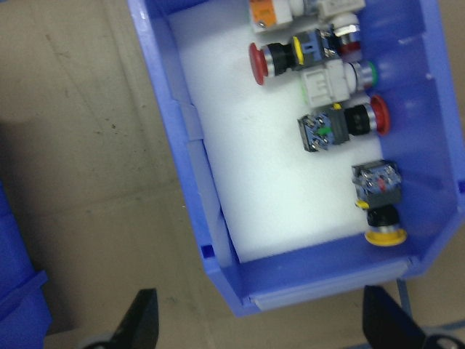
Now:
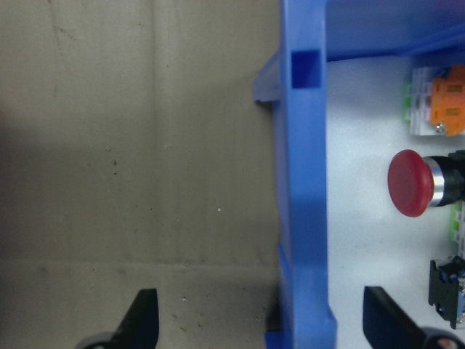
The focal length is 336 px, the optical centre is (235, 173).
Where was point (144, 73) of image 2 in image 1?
[115, 64]
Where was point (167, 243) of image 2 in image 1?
[161, 170]
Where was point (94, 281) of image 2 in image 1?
[122, 210]
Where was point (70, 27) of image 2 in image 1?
[65, 51]
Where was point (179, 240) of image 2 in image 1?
[169, 166]
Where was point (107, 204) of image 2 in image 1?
[116, 155]
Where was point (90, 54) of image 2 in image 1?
[80, 63]
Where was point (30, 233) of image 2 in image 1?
[73, 189]
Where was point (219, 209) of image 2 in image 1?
hidden
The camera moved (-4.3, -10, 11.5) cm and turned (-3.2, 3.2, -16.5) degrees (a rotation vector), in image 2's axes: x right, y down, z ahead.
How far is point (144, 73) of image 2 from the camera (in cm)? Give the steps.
Match in image 1: (115, 64)
Lens distortion: small
With the camera's turn undone = (115, 64) rotated by (3.2, -3.2, 16.5) degrees = (131, 7)
Disparity in y = 7 - 73 = -66 px
Pixels from centre = 7 - 173 = -166 px
Depth = (focal length · move down - pixels from centre · move ahead) / disparity = (336 · (-10) - (-166) · 11.5) / (-66) = (-3360 - (-1909)) / (-66) = -1451 / (-66) = 22.0 cm
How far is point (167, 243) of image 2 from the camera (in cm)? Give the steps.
Match in image 1: (161, 170)
Lens distortion: small
With the camera's turn undone = (161, 170) rotated by (3.2, -3.2, 16.5) degrees = (148, 127)
Disparity in y = 127 - 243 = -116 px
Pixels from centre = 127 - 173 = -46 px
Depth = (focal length · move down - pixels from centre · move ahead) / disparity = (336 · (-10) - (-46) · 11.5) / (-116) = (-3360 - (-529)) / (-116) = -2831 / (-116) = 24.4 cm
